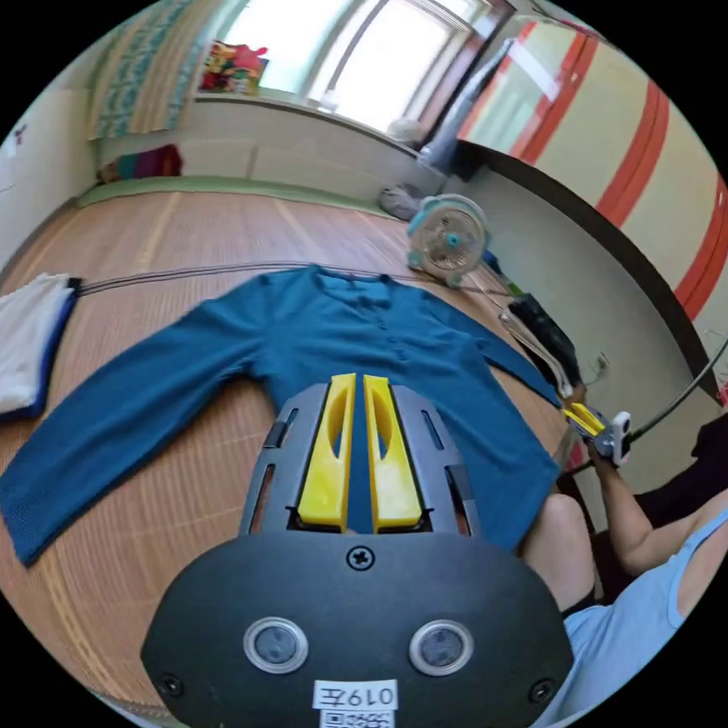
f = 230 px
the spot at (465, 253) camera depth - 79.7 centimetres.
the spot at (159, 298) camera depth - 31.3 centimetres.
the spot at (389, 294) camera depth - 59.9 centimetres.
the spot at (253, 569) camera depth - 3.8 centimetres.
